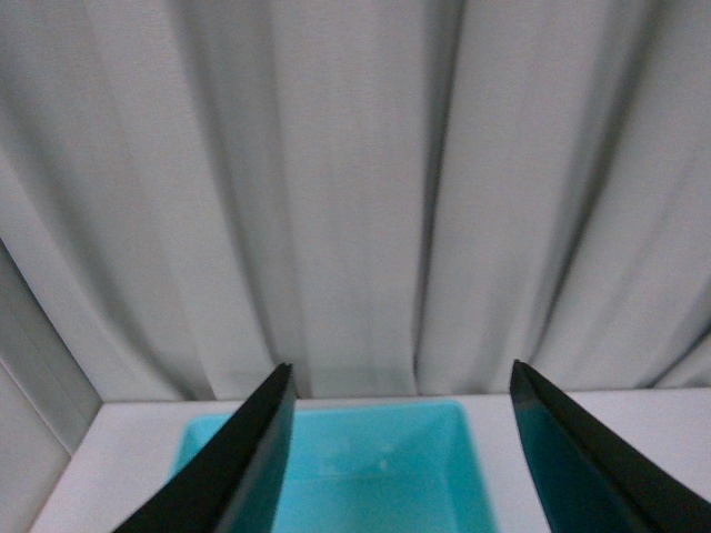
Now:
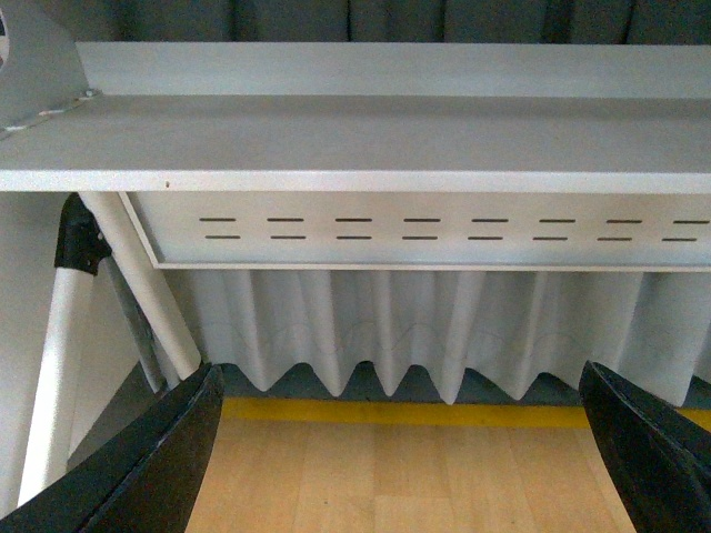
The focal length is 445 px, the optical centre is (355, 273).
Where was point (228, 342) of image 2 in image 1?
hidden
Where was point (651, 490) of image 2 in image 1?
on the gripper
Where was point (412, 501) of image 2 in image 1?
out of view
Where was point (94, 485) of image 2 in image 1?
on the gripper
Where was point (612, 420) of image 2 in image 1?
on the gripper
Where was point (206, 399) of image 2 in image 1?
on the gripper
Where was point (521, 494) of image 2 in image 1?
out of view
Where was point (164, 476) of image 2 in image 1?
on the gripper
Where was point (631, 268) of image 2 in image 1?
out of view
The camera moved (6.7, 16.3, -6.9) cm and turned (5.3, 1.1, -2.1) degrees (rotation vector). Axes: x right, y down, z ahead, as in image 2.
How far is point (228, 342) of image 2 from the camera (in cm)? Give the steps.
Match in image 1: hidden, so can't triangulate
Estimated depth ~ 75.9 cm
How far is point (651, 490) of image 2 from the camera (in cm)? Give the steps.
Match in image 1: it moves with the camera, so can't triangulate
Estimated depth ~ 7.7 cm
